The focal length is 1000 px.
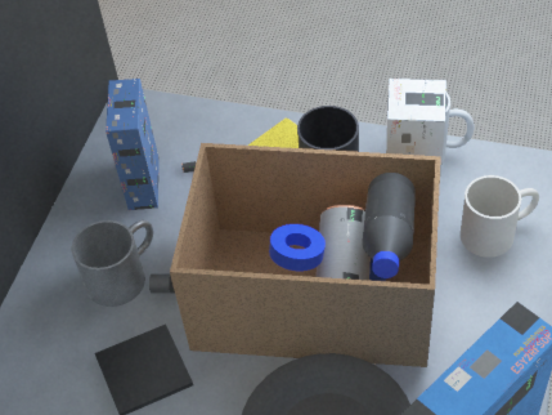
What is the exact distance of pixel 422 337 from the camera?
1178 millimetres

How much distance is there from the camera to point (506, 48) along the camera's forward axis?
100.97 inches

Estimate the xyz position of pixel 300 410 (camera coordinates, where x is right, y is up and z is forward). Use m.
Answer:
(0.029, -0.245, 1.202)

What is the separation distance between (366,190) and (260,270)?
0.18m

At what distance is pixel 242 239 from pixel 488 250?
13.17 inches

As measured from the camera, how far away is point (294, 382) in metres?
1.22

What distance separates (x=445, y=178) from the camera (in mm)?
1424

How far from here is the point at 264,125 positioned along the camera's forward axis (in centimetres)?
151.4

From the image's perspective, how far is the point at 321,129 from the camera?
1.41 metres

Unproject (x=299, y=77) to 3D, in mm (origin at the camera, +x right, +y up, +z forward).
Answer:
(59, 328, 2541)

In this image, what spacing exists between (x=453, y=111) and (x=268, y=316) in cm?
41.3

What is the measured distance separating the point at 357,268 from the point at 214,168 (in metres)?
0.23

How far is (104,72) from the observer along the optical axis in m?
1.54

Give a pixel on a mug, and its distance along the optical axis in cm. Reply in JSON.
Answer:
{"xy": [106, 251], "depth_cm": 135.3}

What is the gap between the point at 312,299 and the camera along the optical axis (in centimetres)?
114.7
